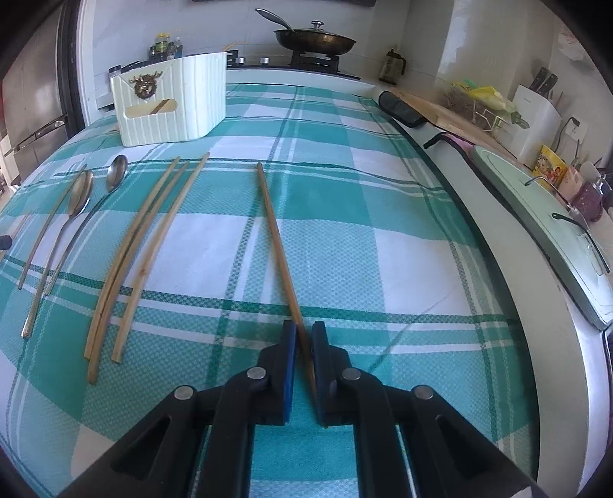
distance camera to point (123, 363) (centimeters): 9.7
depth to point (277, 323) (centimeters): 13.1
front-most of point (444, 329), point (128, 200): point (444, 329)
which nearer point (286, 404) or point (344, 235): point (286, 404)
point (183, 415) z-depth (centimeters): 5.1
